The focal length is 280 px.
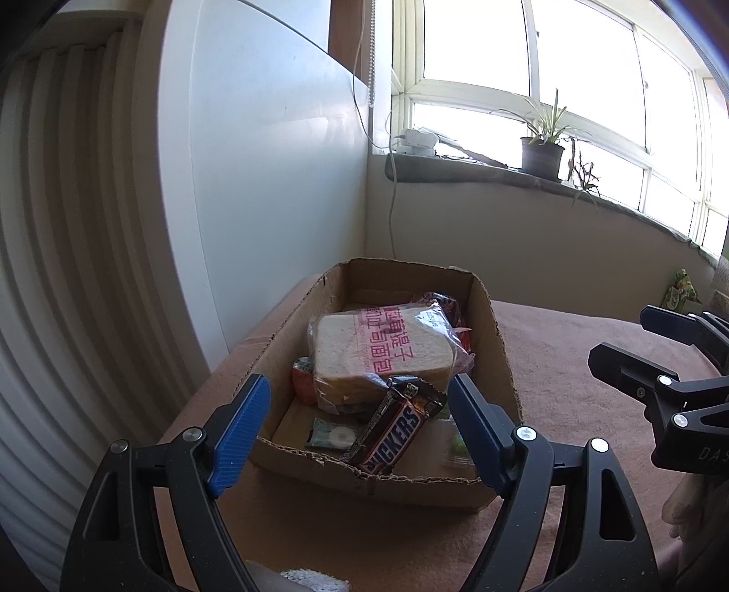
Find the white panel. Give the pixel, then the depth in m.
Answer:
(255,182), 0.278 m

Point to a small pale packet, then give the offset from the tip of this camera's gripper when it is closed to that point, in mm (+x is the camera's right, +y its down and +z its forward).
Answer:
(331,435), offset (-20, 61, 56)

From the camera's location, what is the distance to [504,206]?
656 millimetres

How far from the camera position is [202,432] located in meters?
0.069

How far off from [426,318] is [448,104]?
1.421 metres

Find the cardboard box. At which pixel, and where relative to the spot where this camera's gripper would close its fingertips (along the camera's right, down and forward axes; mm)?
(499, 346), offset (111, 0, 69)

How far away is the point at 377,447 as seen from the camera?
151 millimetres

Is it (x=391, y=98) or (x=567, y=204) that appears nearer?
(x=567, y=204)

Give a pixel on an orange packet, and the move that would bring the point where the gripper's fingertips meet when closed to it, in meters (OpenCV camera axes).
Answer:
(303, 385), offset (-0.044, 0.031, 0.084)

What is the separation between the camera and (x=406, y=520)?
0.135m

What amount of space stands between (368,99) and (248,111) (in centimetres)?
52.5

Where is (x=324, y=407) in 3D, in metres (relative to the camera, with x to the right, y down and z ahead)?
(-0.024, 0.073, 0.185)

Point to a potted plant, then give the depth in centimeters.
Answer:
[542,146], 56.9 centimeters

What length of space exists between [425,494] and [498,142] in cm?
152.7

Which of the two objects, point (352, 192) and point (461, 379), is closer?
point (461, 379)

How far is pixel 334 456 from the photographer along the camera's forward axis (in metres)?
0.175

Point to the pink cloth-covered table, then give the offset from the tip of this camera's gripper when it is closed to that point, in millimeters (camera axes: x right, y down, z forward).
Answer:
[570, 364], offset (249, 38, 125)

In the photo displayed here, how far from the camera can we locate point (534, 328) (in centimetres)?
32.2

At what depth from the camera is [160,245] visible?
17.3cm

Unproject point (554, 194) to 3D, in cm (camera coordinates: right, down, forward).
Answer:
(54.2, -30.1, 59.4)

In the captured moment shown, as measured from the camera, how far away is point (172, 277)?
0.615ft

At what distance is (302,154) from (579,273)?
2.704ft

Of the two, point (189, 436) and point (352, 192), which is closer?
point (189, 436)
